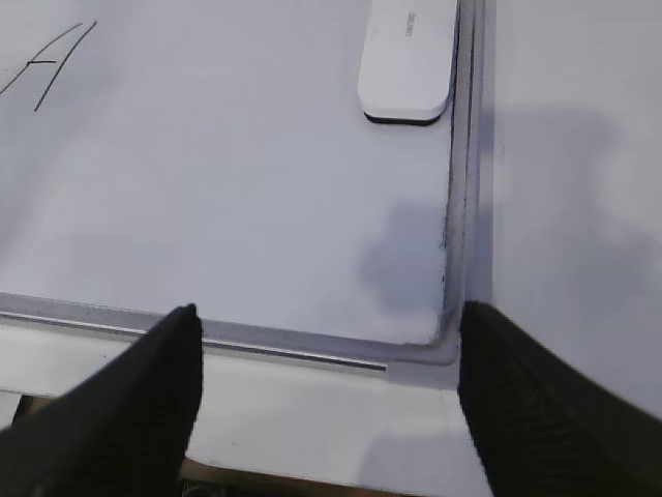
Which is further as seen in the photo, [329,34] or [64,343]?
[329,34]

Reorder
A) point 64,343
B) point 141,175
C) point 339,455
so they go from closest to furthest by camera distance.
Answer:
point 339,455 < point 64,343 < point 141,175

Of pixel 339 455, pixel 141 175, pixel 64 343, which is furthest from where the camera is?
pixel 141 175

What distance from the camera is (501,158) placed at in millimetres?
342

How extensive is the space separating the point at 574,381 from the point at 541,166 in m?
0.28

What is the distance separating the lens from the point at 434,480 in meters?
0.26

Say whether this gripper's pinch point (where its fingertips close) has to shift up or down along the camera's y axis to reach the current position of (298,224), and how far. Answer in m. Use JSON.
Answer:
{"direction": "up", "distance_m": 0.029}

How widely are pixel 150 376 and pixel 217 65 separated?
0.36 m

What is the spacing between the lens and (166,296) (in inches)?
12.59

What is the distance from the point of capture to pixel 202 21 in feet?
1.42

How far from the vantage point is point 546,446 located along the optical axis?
7.6cm

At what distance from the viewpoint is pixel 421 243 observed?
1.034 ft

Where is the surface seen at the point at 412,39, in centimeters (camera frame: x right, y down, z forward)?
(5.6, -13.4, 36.0)

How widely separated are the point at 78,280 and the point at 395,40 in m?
0.27

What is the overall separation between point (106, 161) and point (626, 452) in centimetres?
37.9

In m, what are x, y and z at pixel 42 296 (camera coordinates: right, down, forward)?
(-0.186, 0.043, 0.329)

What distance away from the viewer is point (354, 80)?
38.3 cm

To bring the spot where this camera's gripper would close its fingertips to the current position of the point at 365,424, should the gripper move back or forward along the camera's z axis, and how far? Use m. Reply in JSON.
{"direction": "forward", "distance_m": 0.156}

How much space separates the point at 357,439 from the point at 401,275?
9.5 centimetres

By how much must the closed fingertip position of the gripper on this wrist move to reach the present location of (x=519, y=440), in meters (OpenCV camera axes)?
(0.033, 0.010, -0.034)

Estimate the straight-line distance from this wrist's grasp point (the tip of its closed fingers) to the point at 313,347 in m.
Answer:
0.17

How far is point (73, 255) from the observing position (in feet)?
1.12

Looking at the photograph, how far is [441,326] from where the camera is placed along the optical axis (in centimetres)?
28.0

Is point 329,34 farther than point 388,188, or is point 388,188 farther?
point 329,34

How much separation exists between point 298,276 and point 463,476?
0.14 m

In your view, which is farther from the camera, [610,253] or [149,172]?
[149,172]

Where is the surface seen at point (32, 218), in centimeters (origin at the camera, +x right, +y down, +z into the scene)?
(-21.0, -0.7, 35.8)
